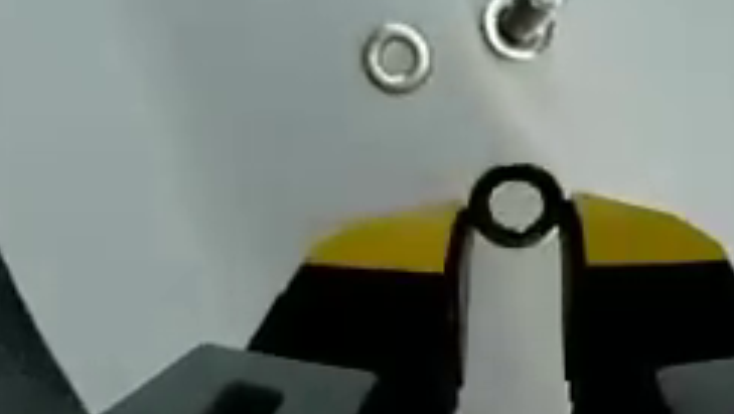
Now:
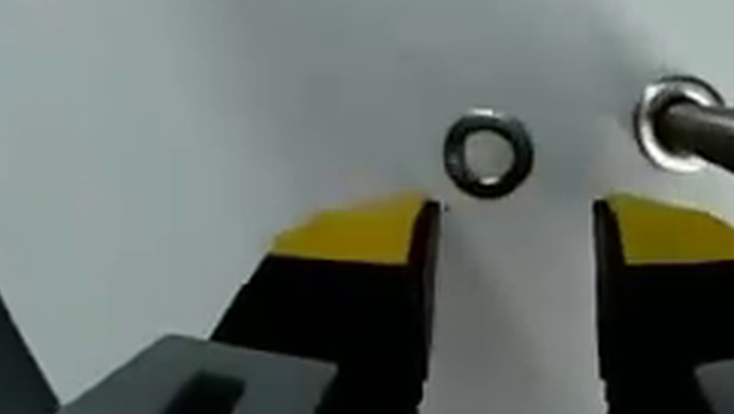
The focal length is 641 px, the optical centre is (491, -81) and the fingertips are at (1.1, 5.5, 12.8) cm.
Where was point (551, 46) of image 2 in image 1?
[463, 9]
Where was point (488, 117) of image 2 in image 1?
[399, 31]
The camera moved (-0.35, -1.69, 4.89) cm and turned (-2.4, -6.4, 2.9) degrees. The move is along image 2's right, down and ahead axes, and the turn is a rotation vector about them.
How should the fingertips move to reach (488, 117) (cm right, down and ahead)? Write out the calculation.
In image 1: (399, 31)
Lens distortion: small
Corrected for the turn = (399, 31) rotated by (2.4, 6.4, -2.9) degrees = (477, 5)
Disparity in y = 5 - 117 = -112 px
Pixels from centre = 5 - (-81) = 86 px
Depth = (focal length * move down - pixels from centre * move ahead) / disparity = (641 * (-1.69) - 86 * 4.89) / (-112) = (-1083.29 - 420.54) / (-112) = -1503.83 / (-112) = 13.4 cm
Right of the camera ~ -0.1 cm
Down from the camera ~ 4.3 cm
From the fingertips = (right, down, depth) - fingertips = (-0.1, 4.3, 13.4) - (1.1, 5.5, 12.8) = (-1.2, -1.2, 0.6) cm
Between the fingers? maybe
